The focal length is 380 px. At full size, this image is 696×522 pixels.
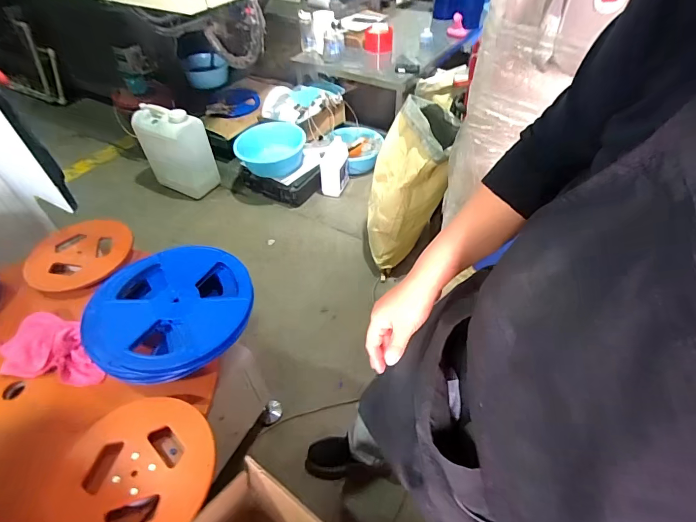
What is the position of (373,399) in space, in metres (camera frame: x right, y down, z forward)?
(0.051, 0.272, 0.743)

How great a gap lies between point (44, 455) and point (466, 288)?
2.871 feet

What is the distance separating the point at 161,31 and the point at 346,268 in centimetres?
155.1

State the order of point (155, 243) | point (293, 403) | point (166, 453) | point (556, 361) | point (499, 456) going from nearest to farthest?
point (556, 361) → point (499, 456) → point (166, 453) → point (293, 403) → point (155, 243)

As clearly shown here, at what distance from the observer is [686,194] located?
0.164 m

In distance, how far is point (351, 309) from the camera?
154.8 centimetres

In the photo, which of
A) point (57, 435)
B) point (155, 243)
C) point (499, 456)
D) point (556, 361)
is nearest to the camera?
point (556, 361)

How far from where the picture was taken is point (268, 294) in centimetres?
157.9

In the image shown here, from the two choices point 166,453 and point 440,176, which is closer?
point 166,453

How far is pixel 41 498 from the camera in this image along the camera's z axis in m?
0.697

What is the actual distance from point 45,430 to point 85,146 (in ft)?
6.557

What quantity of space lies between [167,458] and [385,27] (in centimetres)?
222.3

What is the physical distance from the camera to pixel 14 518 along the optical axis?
674mm

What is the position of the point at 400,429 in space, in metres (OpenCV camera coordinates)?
(0.084, 0.272, 0.609)

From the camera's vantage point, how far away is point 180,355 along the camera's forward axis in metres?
0.753

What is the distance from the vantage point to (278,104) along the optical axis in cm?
196.5

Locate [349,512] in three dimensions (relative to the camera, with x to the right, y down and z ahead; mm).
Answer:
(5, 693, 1040)

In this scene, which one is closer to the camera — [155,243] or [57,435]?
[57,435]

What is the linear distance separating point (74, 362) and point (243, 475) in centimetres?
47.0

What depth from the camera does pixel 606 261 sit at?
7.61 inches

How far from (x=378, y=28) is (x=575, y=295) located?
7.439 feet

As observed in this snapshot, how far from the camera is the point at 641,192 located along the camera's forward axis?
180 mm

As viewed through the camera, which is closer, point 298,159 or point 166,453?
point 166,453
